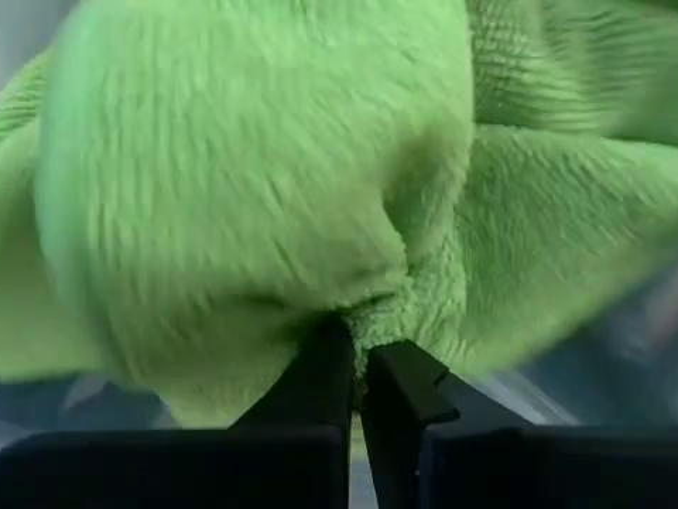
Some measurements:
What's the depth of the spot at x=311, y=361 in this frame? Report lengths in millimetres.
~78mm

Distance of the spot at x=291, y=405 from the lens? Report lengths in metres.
~0.063m

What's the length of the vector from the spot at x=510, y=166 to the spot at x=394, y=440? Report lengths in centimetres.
~8.2cm

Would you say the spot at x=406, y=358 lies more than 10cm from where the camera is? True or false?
false

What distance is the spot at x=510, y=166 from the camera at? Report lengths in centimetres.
~12.4cm

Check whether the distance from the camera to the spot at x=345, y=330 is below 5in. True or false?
true

